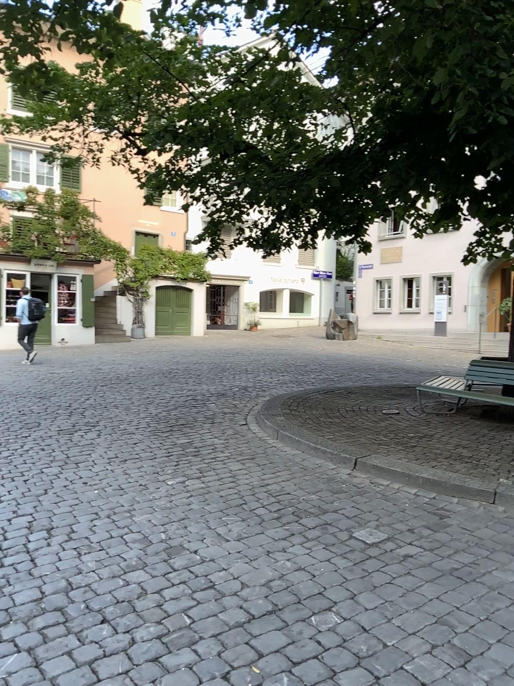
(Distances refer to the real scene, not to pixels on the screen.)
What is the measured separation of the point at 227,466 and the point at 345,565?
1.95 metres

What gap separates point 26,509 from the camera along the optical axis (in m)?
3.92

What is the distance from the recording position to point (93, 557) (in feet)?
10.5

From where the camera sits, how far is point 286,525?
3.68 m

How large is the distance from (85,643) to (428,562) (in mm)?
1844

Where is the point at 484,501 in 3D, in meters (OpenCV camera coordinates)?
(1.64, 1.16, 4.12)

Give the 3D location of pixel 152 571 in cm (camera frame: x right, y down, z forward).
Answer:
(-56, 122, 303)

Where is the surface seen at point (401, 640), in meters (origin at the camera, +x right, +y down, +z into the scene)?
(0.62, 1.29, 2.45)

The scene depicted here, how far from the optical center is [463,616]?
2637 millimetres

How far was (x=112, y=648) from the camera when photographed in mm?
2385

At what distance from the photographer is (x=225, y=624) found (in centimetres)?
255

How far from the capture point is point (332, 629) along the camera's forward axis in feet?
8.26

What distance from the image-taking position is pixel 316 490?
14.3 ft

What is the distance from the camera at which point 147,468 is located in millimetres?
4809
